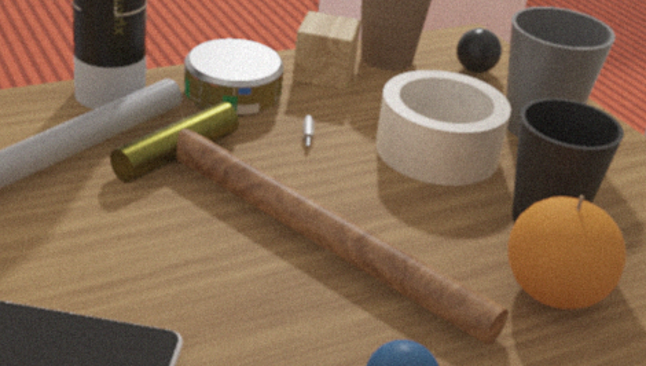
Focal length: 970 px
The 3D distance between the ball located at x=479, y=50 and the can located at x=234, y=76 comes to 0.243 meters.
The estimated depth of the can located at x=234, y=76 from the camera is 0.792 meters.
Point x=558, y=77 is at a depth of 0.777 meters.
